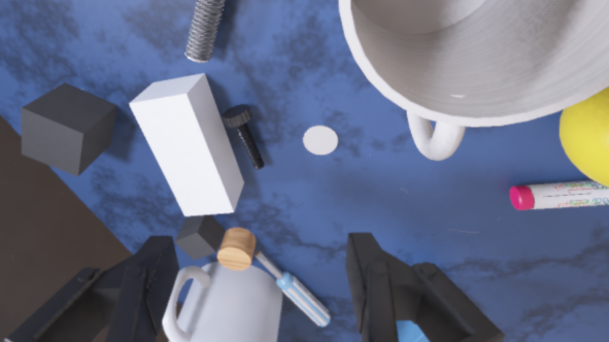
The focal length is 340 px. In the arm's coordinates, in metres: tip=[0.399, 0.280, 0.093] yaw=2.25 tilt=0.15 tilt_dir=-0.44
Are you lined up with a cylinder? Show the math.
Cylinder: pixel (237, 249)
Going straight down, the gripper lands at: (293, 106)
Offset right in the image ≈ -0.045 m
Offset up in the image ≈ -0.123 m
Image right, in the arm's axes = (cos(yaw), sin(yaw)) = (cos(2.25), sin(2.25)) = (-0.628, 0.778)
Image up, in the arm's axes = (-sin(yaw), cos(yaw)) = (-0.778, -0.628)
Move = offset right · image right + offset up · image up = -0.045 · (-0.628, 0.778) + (-0.123) · (-0.778, -0.628) = (0.124, 0.042) m
New position = tip + move = (0.399, 0.280) + (0.124, 0.042) = (0.523, 0.322) m
Distance to move = √(0.124² + 0.042²) = 0.131 m
Lined up (within 0.02 m)? 0.131 ≥ 0.02, so no
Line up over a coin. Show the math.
Coin: pixel (320, 139)
Going straight down, the gripper lands at: (293, 106)
Offset right in the image ≈ 0.020 m
Offset up in the image ≈ -0.025 m
Image right, in the arm's axes = (cos(yaw), sin(yaw)) = (cos(2.25), sin(2.25)) = (-0.628, 0.778)
Image up, in the arm's axes = (-sin(yaw), cos(yaw)) = (-0.778, -0.628)
Move = offset right · image right + offset up · image up = 0.020 · (-0.628, 0.778) + (-0.025) · (-0.778, -0.628) = (0.007, 0.031) m
New position = tip + move = (0.399, 0.280) + (0.007, 0.031) = (0.406, 0.311) m
Distance to move = √(0.007² + 0.031²) = 0.032 m
Lined up before moving (within 0.02 m)? 0.032 ≥ 0.02, so no
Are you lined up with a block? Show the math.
Block: pixel (190, 143)
Going straight down, the gripper lands at: (293, 106)
Offset right in the image ≈ -0.063 m
Offset up in the image ≈ -0.012 m
Image right, in the arm's axes = (cos(yaw), sin(yaw)) = (cos(2.25), sin(2.25)) = (-0.628, 0.778)
Image up, in the arm's axes = (-sin(yaw), cos(yaw)) = (-0.778, -0.628)
Move = offset right · image right + offset up · image up = -0.063 · (-0.628, 0.778) + (-0.012) · (-0.778, -0.628) = (0.049, -0.041) m
New position = tip + move = (0.399, 0.280) + (0.049, -0.041) = (0.448, 0.239) m
Distance to move = √(0.049² + (-0.041)²) = 0.064 m
Lined up (within 0.02 m)? 0.064 ≥ 0.02, so no
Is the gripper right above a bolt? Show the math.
Bolt: pixel (239, 121)
Going straight down, the gripper lands at: (293, 106)
Offset right in the image ≈ -0.033 m
Offset up in the image ≈ -0.003 m
Image right, in the arm's axes = (cos(yaw), sin(yaw)) = (cos(2.25), sin(2.25)) = (-0.628, 0.778)
Image up, in the arm's axes = (-sin(yaw), cos(yaw)) = (-0.778, -0.628)
Move = offset right · image right + offset up · image up = -0.033 · (-0.628, 0.778) + (-0.003) · (-0.778, -0.628) = (0.023, -0.024) m
New position = tip + move = (0.399, 0.280) + (0.023, -0.024) = (0.422, 0.256) m
Distance to move = √(0.023² + (-0.024)²) = 0.033 m
Lined up (within 0.02 m)? 0.033 ≥ 0.02, so no
